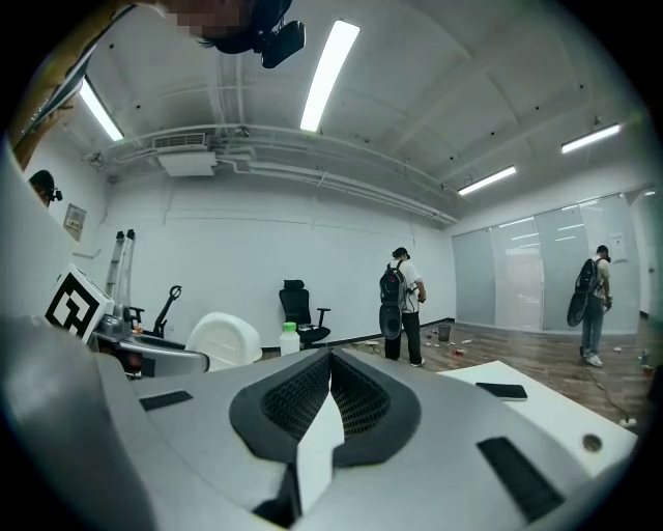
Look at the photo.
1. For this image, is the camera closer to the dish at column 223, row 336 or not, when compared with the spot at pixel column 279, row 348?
Yes.
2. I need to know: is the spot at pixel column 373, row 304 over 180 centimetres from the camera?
Yes.
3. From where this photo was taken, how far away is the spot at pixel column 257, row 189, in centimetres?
The camera is 235.3 centimetres from the spot at pixel column 257, row 189.
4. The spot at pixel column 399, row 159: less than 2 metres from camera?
No.
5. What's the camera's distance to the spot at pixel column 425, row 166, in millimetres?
Around 3038 millimetres.
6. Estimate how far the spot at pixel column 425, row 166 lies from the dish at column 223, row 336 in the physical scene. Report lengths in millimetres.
4502 millimetres
